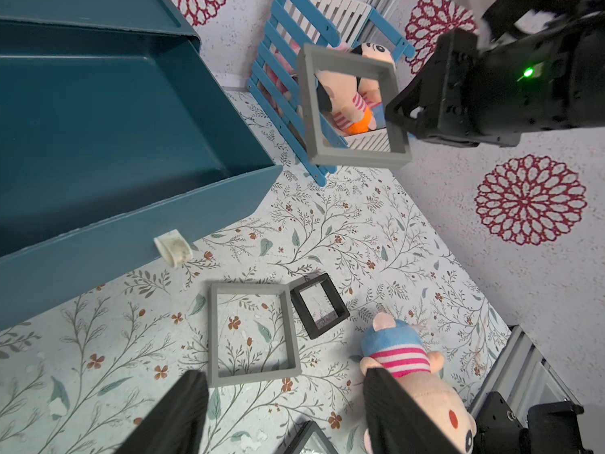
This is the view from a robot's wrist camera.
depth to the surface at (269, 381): 32.4 centimetres
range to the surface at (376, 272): 50.1 centimetres
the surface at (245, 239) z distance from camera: 40.8 centimetres
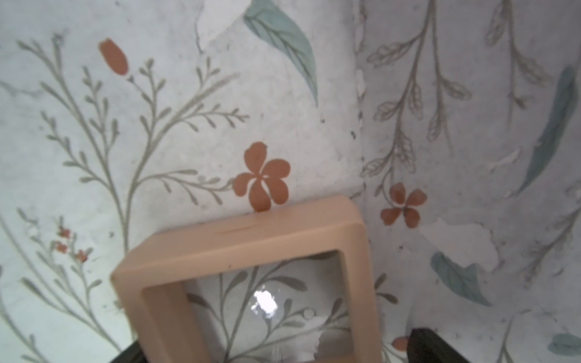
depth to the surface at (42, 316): 9.6 centimetres
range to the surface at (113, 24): 7.4 centimetres
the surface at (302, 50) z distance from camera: 7.5 centimetres
